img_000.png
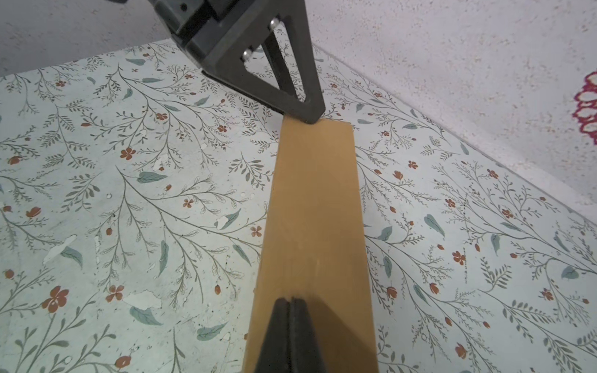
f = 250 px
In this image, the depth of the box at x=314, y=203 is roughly 14.4 cm.
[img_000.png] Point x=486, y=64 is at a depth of 42.8 cm.
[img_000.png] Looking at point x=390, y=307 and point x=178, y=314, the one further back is point x=390, y=307.
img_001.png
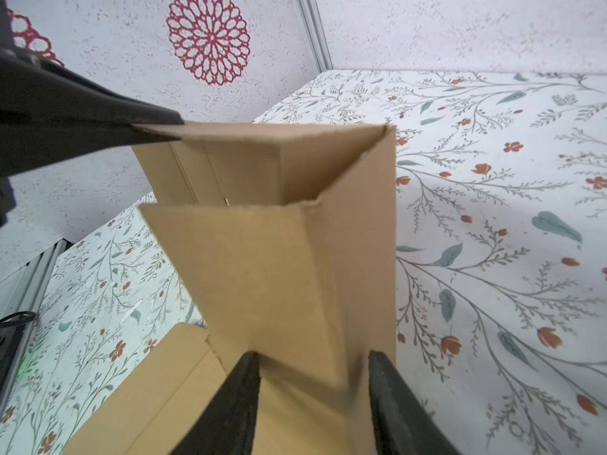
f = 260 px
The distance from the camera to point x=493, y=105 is 29.9 cm.
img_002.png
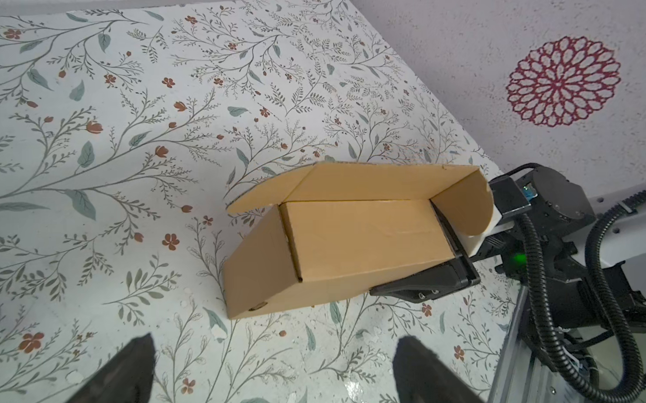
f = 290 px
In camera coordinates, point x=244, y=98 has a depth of 40.8 cm.
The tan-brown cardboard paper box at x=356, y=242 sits 20.5 cm from the camera.
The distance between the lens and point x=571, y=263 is 34.7 cm.
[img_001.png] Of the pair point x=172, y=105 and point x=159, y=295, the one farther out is point x=172, y=105.
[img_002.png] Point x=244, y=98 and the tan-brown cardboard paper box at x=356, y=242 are 29.7 cm apart.
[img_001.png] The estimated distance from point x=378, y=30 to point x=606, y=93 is 39.5 cm.
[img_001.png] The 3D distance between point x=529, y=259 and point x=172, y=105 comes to 66.5 cm.
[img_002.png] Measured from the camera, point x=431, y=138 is 62.3 cm away.
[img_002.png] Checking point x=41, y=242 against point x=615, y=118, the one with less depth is point x=41, y=242.
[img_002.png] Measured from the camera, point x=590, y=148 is 70.9 cm away.
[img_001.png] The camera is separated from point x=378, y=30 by 50.8 cm.
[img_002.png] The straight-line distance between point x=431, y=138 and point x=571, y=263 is 33.1 cm.
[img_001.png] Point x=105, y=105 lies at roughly 11.3 cm from the camera.
